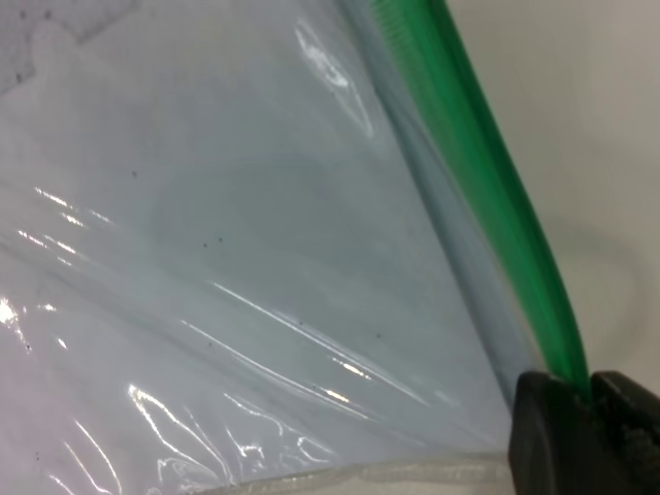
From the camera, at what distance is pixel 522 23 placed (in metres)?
0.194

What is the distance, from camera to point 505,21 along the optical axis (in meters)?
0.194

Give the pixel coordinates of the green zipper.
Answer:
(495, 175)

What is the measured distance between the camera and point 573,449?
101mm

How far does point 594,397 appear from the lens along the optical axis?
0.375ft

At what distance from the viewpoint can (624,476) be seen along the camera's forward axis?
9.1cm

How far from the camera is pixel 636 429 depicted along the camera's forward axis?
10.3 centimetres

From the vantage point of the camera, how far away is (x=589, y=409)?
0.109 metres
